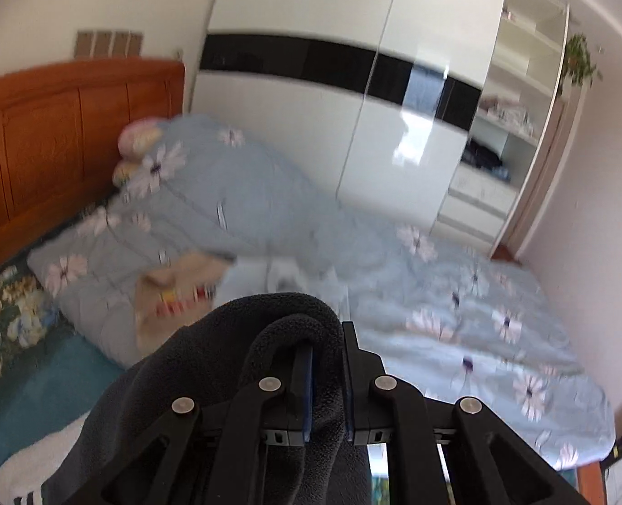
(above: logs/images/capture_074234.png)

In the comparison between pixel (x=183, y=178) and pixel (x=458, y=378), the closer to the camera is pixel (x=458, y=378).
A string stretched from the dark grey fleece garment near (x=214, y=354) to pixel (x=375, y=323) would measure 62.8 cm.
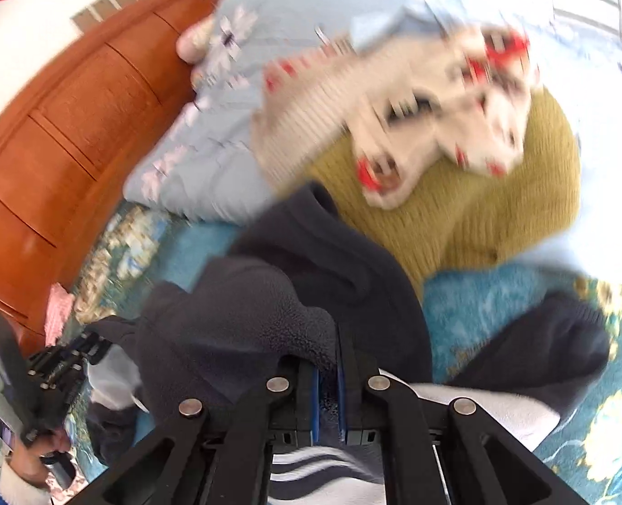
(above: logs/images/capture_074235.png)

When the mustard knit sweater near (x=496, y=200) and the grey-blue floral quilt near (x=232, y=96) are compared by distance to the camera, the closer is the mustard knit sweater.
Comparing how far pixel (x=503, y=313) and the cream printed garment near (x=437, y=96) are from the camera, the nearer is the cream printed garment near (x=437, y=96).
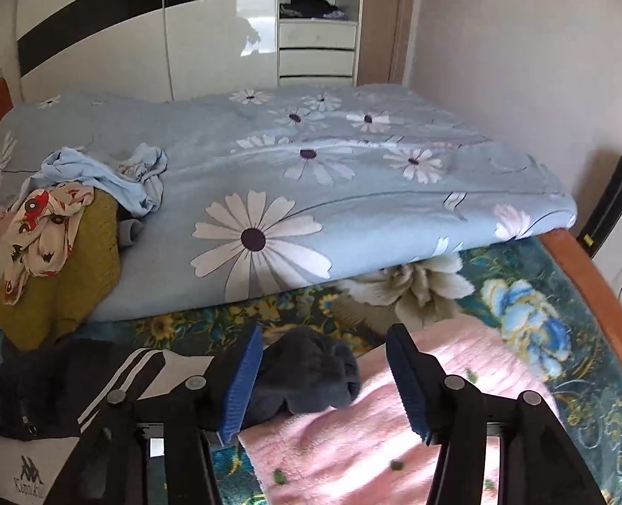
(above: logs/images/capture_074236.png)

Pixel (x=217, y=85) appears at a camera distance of 92.0 cm.
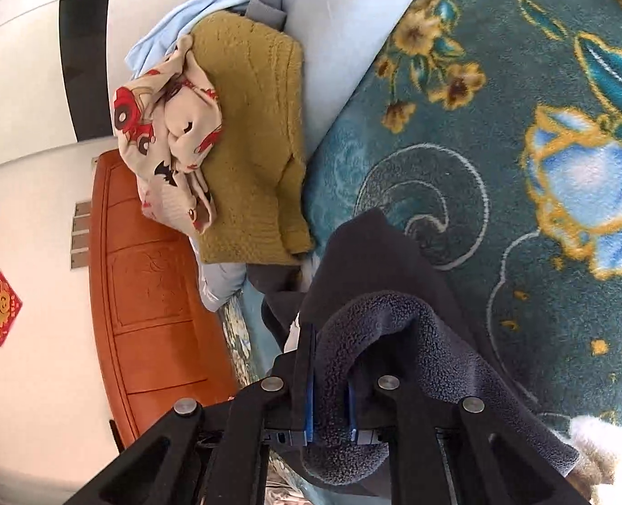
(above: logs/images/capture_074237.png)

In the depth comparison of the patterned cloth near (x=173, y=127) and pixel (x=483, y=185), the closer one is pixel (x=483, y=185).
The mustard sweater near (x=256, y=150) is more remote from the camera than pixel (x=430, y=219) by 9.7 cm.
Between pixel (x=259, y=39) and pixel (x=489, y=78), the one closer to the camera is pixel (x=489, y=78).
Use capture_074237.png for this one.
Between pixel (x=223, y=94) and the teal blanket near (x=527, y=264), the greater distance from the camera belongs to pixel (x=223, y=94).
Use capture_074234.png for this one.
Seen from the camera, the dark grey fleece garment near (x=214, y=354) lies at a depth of 11.5 cm.
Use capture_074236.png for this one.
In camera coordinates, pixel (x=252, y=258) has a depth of 24.9 cm.
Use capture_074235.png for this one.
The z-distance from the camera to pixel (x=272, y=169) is 30.4 cm.
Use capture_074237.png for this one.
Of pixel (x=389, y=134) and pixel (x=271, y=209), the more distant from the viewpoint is pixel (x=271, y=209).
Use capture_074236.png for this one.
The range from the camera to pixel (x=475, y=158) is 42.3 cm.
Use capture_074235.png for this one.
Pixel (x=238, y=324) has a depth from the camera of 11.7 cm.
